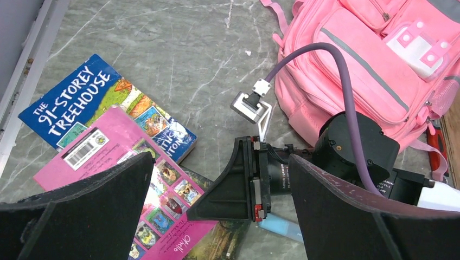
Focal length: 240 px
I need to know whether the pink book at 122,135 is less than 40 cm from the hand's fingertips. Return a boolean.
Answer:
True
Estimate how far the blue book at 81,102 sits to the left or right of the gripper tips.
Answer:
Maybe 20.0 cm left.
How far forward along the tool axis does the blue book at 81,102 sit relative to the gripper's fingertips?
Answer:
I'd say 15.2 cm.
